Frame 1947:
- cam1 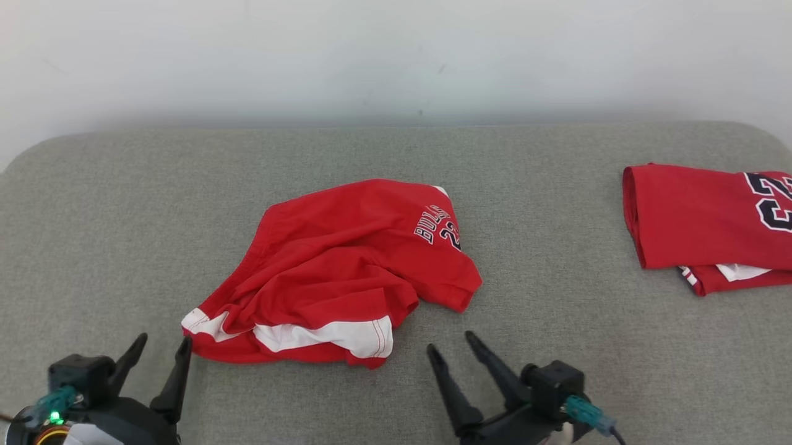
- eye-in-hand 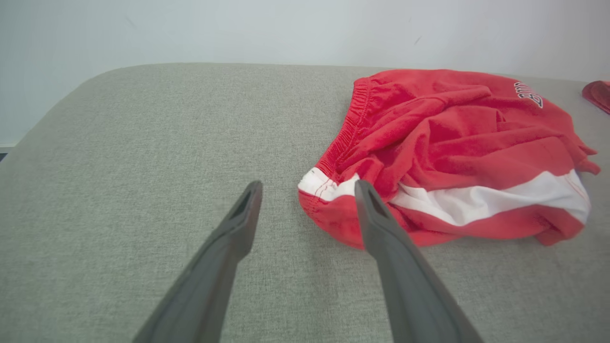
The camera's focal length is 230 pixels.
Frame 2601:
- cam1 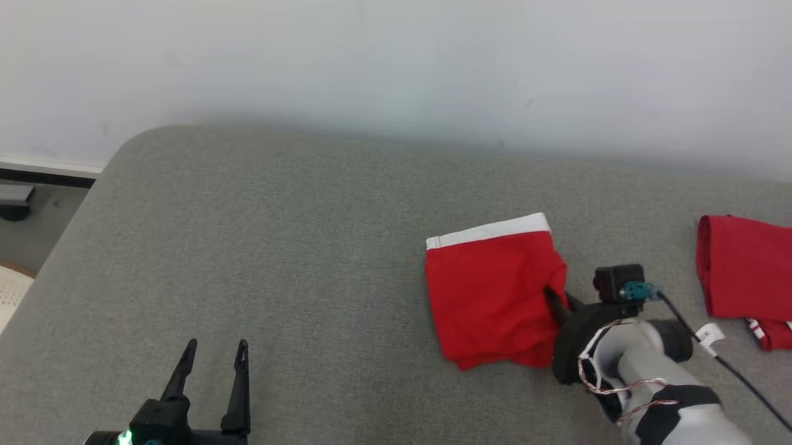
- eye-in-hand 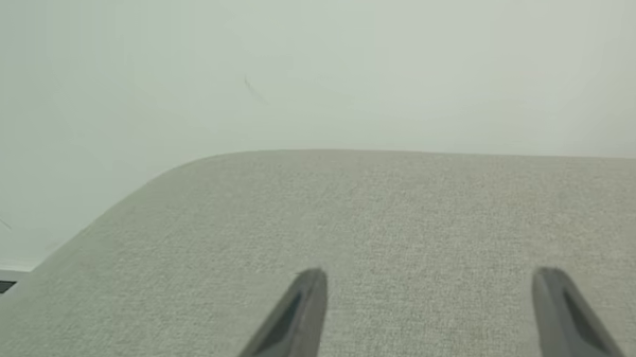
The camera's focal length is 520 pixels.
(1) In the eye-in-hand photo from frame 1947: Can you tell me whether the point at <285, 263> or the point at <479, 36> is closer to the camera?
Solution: The point at <285, 263>.
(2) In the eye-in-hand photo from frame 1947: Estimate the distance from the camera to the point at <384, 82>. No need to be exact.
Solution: Roughly 0.25 m.
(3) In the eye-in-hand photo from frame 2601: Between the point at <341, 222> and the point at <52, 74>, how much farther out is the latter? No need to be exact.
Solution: Roughly 0.41 m.
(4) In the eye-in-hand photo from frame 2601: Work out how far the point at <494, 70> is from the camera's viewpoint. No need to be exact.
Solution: Roughly 0.59 m.
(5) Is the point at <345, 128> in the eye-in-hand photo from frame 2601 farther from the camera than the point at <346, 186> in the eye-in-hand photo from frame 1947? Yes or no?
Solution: Yes.
